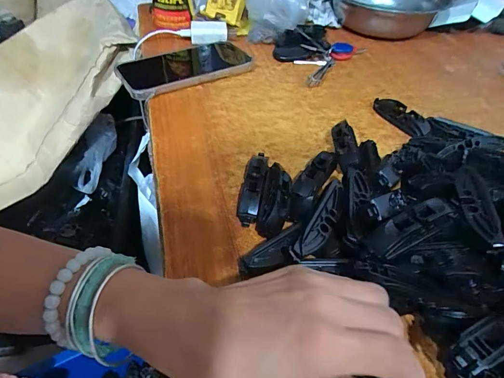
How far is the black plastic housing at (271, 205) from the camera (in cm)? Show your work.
Edge pixels: (279, 165), (266, 238)
Physical span ≈ 6.2 cm
Span in the image = √((279 − 266)² + (238 − 165)²) = 74 px
Focal length ≈ 350 px
Distance = focal length × physical span / span in the image = 350 × 6.2 / 74 = 29.3 cm
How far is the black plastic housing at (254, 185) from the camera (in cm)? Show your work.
Edge pixels: (260, 152), (243, 226)
Physical span ≈ 6.6 cm
Span in the image = √((260 − 243)² + (226 − 152)²) = 76 px
Distance = focal length × physical span / span in the image = 350 × 6.6 / 76 = 30.4 cm
